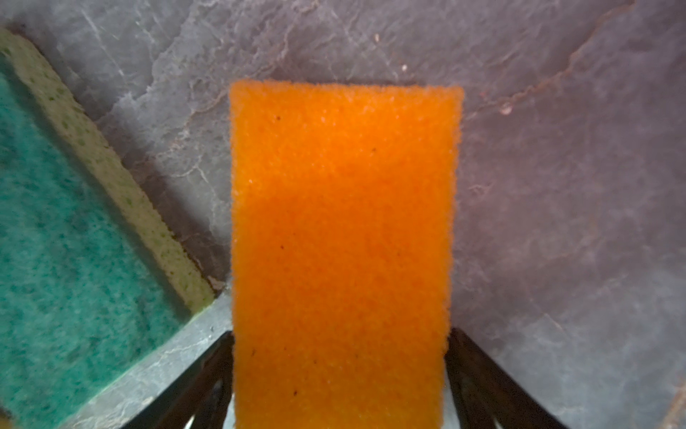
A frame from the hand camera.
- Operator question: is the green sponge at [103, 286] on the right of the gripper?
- Nope
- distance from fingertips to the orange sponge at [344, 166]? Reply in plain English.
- Straight-line range from the fingertips to the orange sponge at [344, 166]: 6.5 centimeters.
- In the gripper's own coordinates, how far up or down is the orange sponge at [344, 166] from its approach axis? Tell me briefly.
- Move 6.2 centimeters up.
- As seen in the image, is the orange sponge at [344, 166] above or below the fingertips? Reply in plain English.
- The orange sponge at [344, 166] appears above the fingertips in the image.
